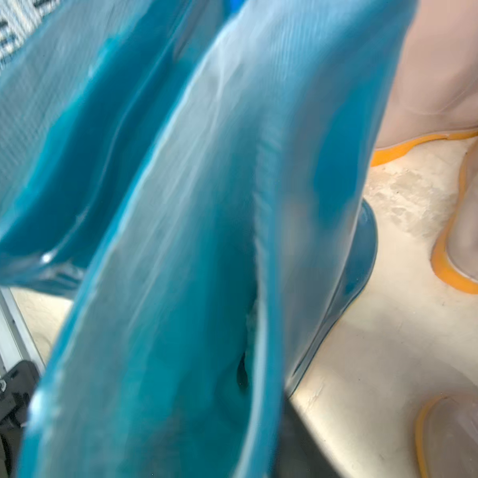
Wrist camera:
Lining the jaws up with the beige boot seen at x=449, y=96 requires a translation of 26.1cm right and 8.4cm up.
The beige boot seen at x=449, y=96 lies ahead of the gripper tips, along the gripper axis, by 27.1cm.
